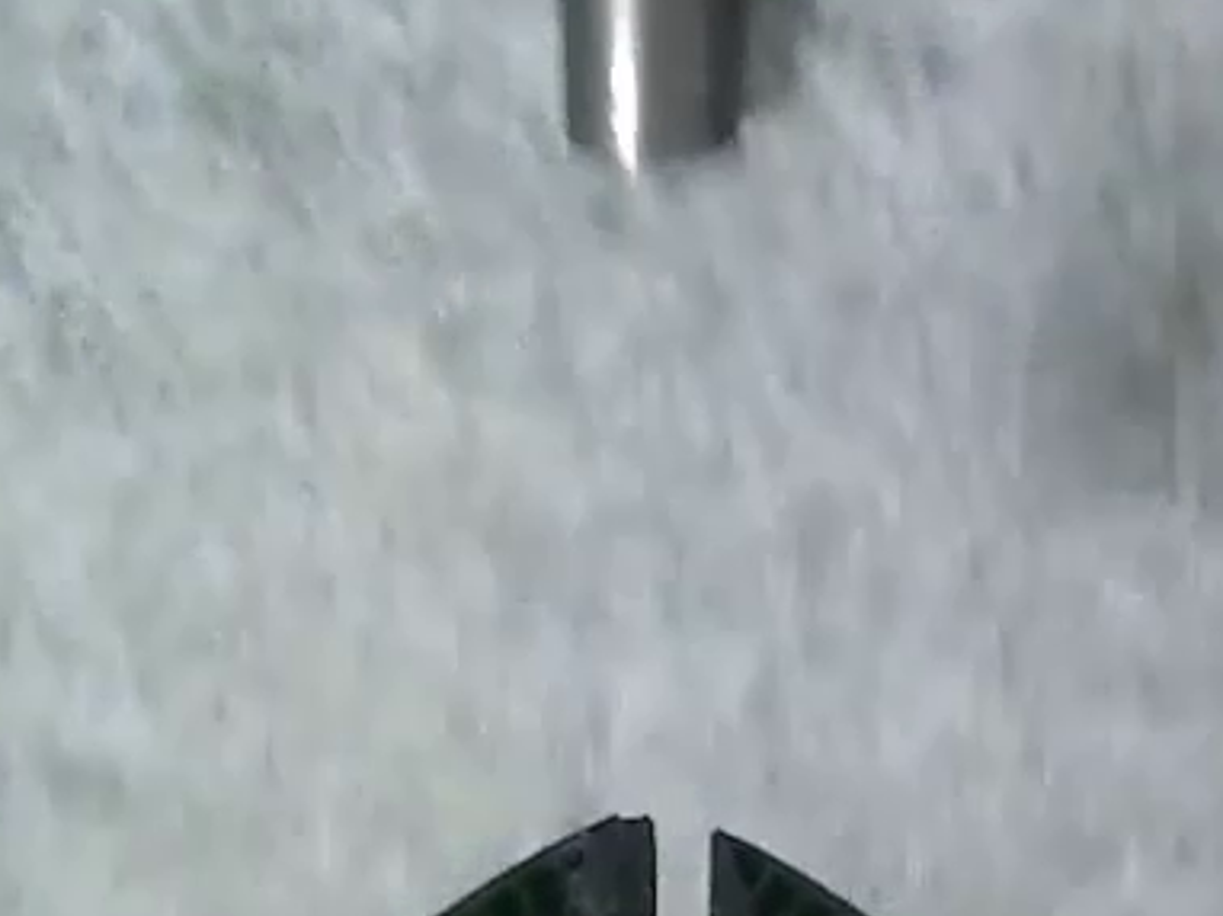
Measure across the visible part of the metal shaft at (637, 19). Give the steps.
Physical span: about 1.9 cm
Edges: (558, 19), (747, 19)
Apparent span = 747 - 558 = 189 px
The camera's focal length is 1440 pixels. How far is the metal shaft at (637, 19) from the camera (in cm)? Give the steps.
Distance from the camera = focal length * physical span / apparent span = 1440 * 1.9 / 189 = 14.5 cm
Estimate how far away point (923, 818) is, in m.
0.200
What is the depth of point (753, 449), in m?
0.172
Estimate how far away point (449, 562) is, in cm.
18.1
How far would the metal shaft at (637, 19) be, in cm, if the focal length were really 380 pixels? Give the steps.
Distance from the camera = focal length * physical span / apparent span = 380 * 1.9 / 189 = 3.8 cm
